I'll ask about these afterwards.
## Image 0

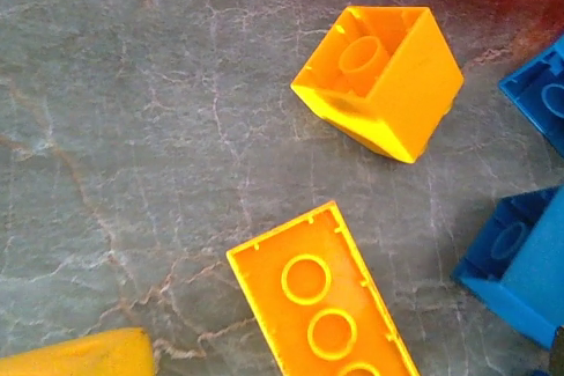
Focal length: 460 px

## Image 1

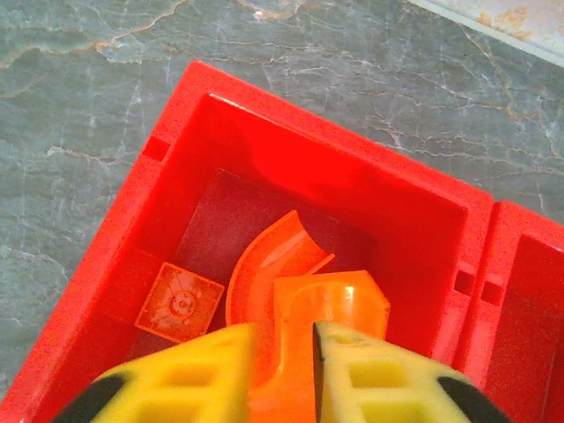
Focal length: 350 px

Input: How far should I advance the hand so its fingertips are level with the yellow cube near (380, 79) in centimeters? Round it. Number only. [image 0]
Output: 4
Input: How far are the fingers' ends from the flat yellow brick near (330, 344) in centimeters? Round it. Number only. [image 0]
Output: 3
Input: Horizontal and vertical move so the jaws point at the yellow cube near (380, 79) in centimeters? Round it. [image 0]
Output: right: 1, up: 5
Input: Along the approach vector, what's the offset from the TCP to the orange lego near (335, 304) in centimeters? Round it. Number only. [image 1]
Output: 3
